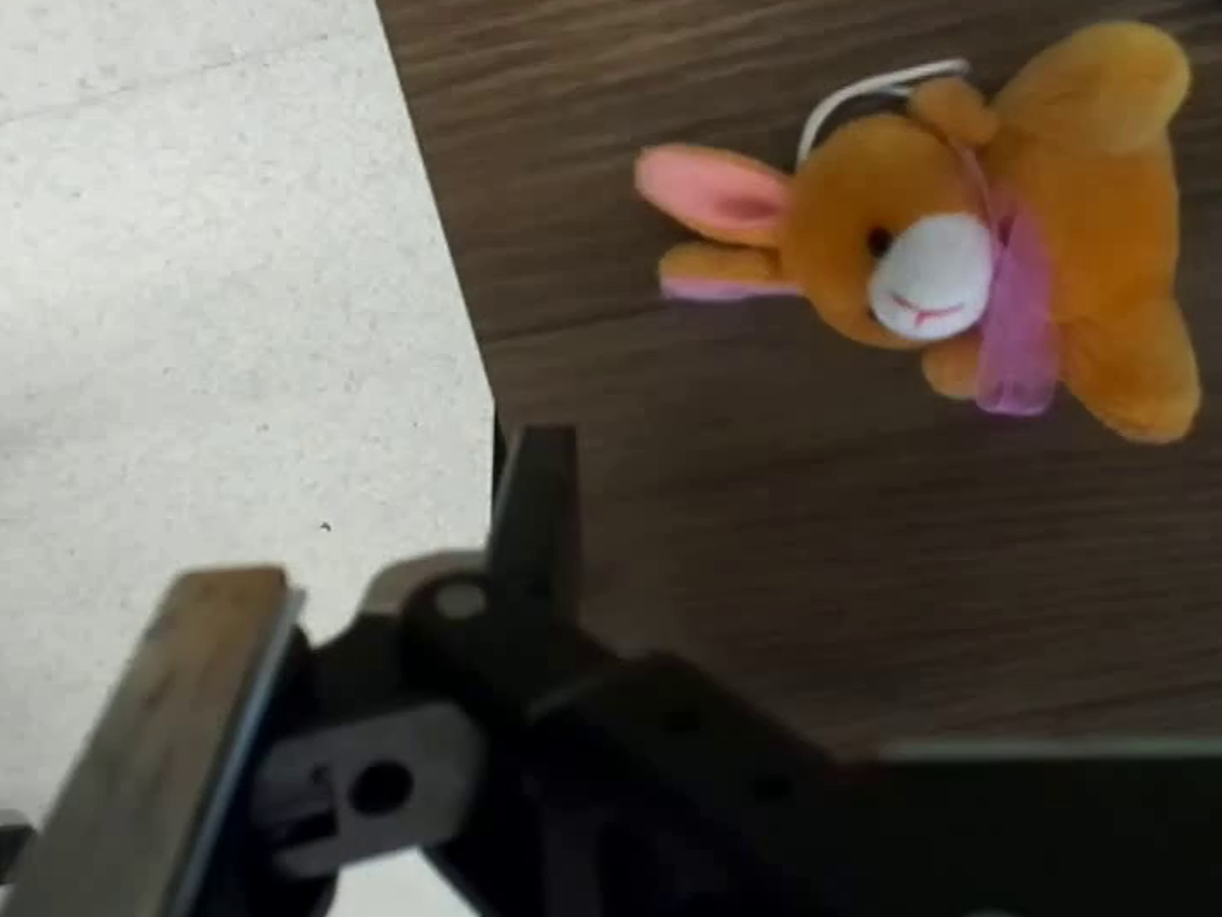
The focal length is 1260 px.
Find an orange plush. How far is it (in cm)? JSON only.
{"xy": [969, 228], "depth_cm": 18.2}
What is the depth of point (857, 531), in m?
0.24
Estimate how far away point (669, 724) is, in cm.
9.0
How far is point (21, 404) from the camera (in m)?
1.09
